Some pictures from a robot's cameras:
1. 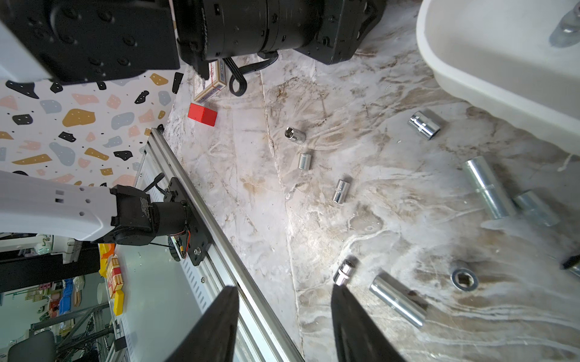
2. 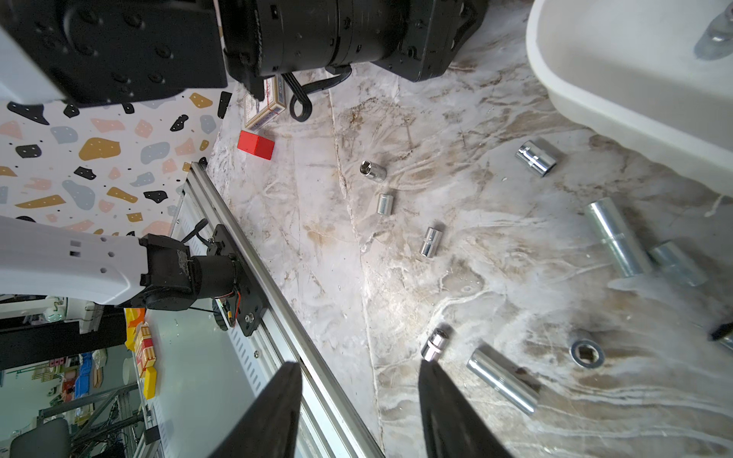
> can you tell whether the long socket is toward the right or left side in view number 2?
right
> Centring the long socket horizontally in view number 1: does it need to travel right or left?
left
